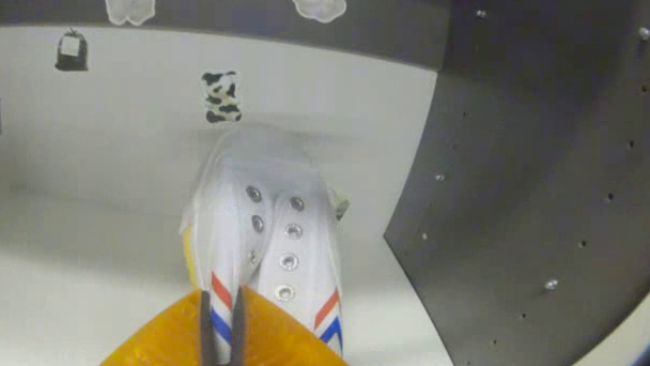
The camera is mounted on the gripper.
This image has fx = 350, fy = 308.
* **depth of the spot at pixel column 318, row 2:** 0.252 m.
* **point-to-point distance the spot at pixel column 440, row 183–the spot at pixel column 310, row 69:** 0.165 m.
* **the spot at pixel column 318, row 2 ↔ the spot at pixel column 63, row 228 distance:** 0.329 m.
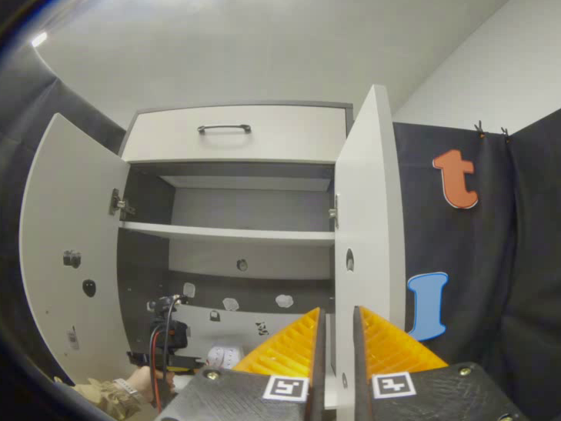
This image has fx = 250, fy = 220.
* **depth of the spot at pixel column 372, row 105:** 0.217 m.
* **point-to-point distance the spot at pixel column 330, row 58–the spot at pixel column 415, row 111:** 0.901 m.
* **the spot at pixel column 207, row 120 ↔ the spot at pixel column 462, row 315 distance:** 0.975 m.
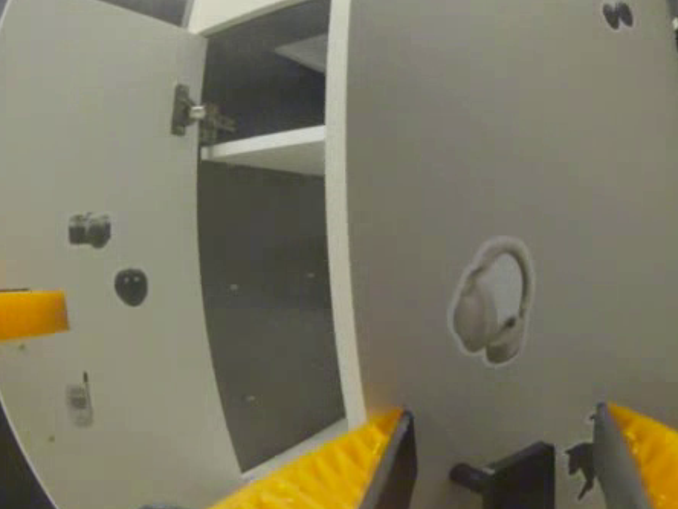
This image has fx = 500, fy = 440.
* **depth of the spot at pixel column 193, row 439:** 0.500 m.
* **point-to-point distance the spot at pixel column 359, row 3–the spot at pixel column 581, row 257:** 0.149 m.
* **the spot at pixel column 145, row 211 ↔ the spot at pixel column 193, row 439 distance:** 0.275 m.
